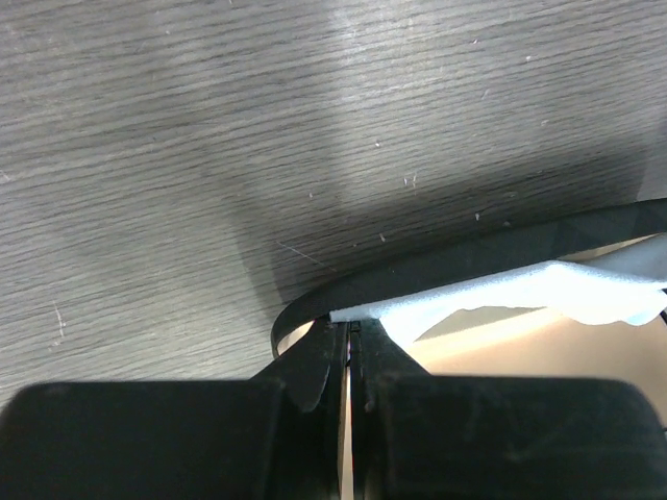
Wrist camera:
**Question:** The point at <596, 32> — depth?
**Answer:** Roughly 4.7 in.

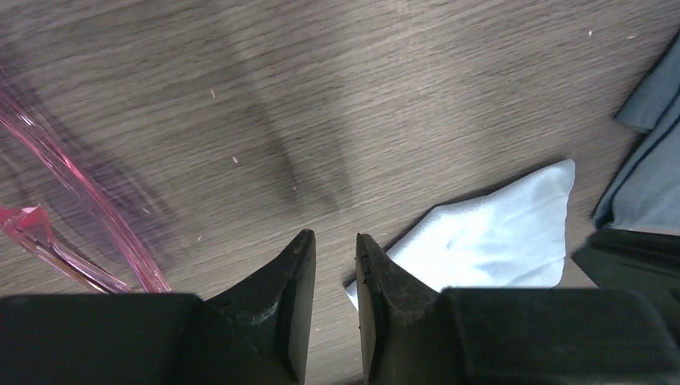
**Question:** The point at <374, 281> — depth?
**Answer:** Roughly 3.5 in.

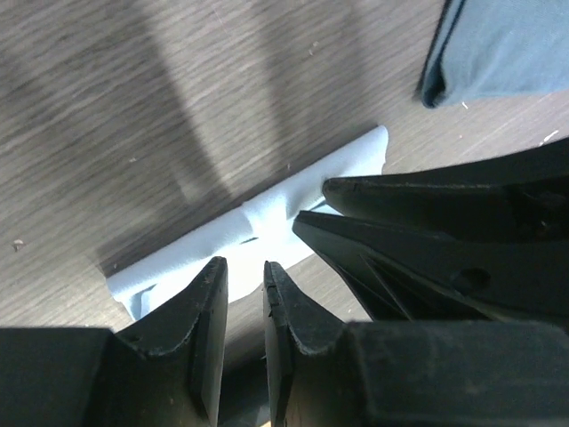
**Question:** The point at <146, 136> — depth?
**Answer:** Roughly 4.6 in.

